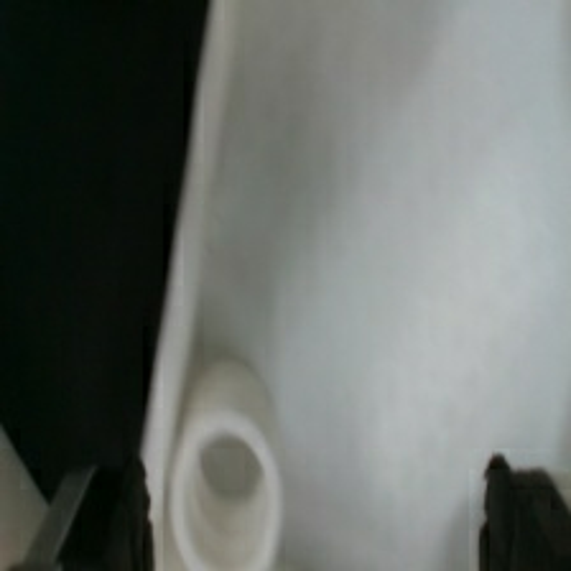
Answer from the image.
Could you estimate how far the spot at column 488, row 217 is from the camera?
5.7 inches

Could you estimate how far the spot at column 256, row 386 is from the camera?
5.6 inches

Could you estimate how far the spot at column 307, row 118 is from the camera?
5.5 inches

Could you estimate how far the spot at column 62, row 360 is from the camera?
5.7 inches

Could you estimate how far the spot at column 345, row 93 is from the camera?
5.5 inches

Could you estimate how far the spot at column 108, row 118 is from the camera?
5.4 inches

